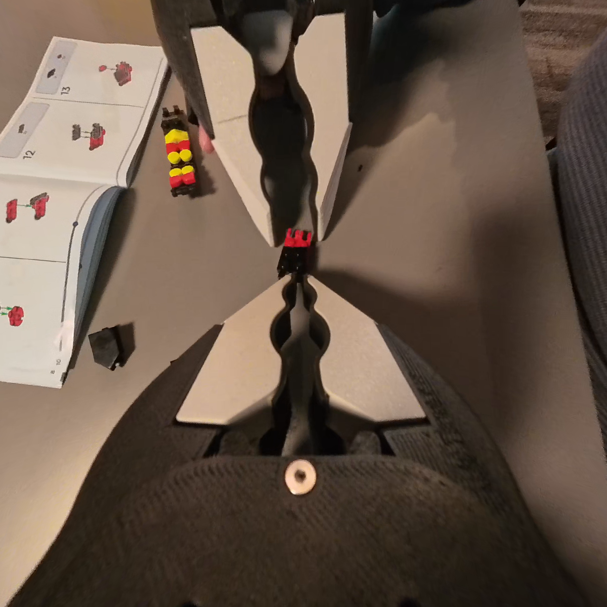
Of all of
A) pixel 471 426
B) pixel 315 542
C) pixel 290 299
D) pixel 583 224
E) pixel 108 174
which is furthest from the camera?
pixel 108 174

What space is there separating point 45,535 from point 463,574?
19.2 centimetres

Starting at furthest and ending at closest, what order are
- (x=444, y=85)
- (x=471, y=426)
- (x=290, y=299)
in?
(x=444, y=85) → (x=290, y=299) → (x=471, y=426)

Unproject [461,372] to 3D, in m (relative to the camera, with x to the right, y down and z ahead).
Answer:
(0.092, 0.041, 0.149)

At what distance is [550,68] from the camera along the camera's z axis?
1.17m

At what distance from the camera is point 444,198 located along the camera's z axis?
0.18 m

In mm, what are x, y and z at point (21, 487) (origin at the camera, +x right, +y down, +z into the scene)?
(-147, 96, 133)

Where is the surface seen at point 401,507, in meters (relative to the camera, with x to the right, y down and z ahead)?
(0.018, 0.037, 0.046)

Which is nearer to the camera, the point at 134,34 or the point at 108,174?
the point at 108,174

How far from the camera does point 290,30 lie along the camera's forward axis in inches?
5.12

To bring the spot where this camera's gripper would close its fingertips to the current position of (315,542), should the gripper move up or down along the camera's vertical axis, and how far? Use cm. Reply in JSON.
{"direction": "down", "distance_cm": 5.5}

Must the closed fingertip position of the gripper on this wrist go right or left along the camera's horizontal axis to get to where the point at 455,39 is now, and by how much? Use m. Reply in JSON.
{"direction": "right", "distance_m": 0.129}

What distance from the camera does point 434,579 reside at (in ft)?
0.13

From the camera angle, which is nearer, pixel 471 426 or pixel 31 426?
pixel 471 426

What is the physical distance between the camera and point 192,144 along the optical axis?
0.19 metres

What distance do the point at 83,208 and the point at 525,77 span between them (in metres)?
0.34

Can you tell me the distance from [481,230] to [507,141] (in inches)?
3.17

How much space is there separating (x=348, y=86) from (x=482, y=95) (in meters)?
0.15

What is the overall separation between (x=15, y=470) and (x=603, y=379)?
1.103 feet

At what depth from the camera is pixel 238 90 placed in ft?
0.40

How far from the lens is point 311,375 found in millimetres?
148

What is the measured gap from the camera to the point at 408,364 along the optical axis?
3.15 inches

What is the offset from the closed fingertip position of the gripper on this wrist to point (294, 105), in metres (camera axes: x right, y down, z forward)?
(-0.007, -0.136, 0.043)

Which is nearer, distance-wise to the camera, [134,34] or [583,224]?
[583,224]

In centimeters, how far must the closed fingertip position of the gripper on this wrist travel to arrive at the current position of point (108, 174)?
15.7

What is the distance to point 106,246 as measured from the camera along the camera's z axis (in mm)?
168

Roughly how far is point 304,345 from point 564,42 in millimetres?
2056
